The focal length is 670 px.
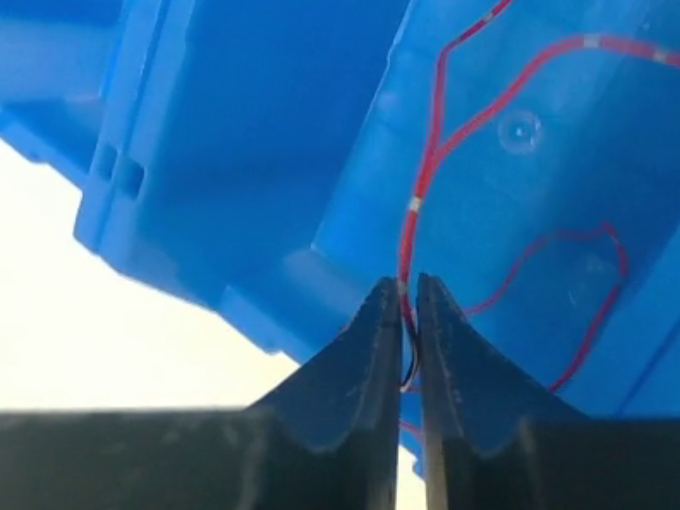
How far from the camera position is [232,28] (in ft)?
0.635

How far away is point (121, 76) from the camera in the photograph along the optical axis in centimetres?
19.6

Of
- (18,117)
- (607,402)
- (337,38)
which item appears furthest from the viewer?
(18,117)

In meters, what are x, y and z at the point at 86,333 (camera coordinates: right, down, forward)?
(-0.148, 0.046, 0.417)

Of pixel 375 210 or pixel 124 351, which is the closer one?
pixel 375 210

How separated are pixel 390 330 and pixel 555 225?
5.95 inches

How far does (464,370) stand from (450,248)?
0.601 feet

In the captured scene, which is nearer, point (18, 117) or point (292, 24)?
point (292, 24)

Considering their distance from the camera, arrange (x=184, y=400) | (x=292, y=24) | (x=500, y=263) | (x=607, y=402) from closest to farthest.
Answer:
(x=607, y=402) → (x=292, y=24) → (x=500, y=263) → (x=184, y=400)

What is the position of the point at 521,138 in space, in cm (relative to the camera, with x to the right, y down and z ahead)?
(6.9, -4.4, 24.5)

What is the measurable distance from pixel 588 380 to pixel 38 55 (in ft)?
0.970

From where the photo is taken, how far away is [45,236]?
1.380 feet

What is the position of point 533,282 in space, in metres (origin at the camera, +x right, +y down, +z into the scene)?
(0.075, 0.011, 0.254)

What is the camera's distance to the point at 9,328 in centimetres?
46.2

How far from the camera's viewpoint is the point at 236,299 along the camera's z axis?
270mm

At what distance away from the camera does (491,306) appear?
267 mm

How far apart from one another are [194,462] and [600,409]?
12.4 cm

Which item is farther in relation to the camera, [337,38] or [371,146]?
[371,146]

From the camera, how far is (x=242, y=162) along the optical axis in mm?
233

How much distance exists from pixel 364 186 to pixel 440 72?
0.193ft

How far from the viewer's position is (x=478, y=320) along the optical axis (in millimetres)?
271

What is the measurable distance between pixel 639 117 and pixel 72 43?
0.872ft

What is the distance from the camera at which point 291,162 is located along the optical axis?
0.257 m
